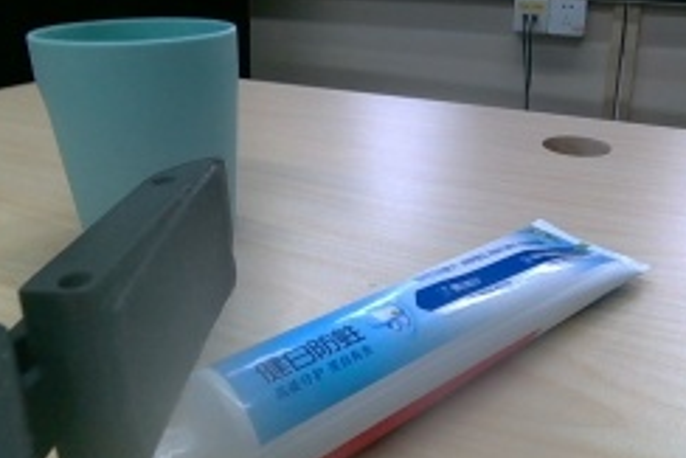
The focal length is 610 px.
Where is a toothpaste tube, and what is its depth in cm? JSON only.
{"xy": [296, 400], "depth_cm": 14.9}
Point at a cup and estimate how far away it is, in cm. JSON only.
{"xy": [139, 74], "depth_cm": 23.9}
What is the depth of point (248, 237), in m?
0.301
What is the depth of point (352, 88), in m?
1.707
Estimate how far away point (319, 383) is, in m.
0.155
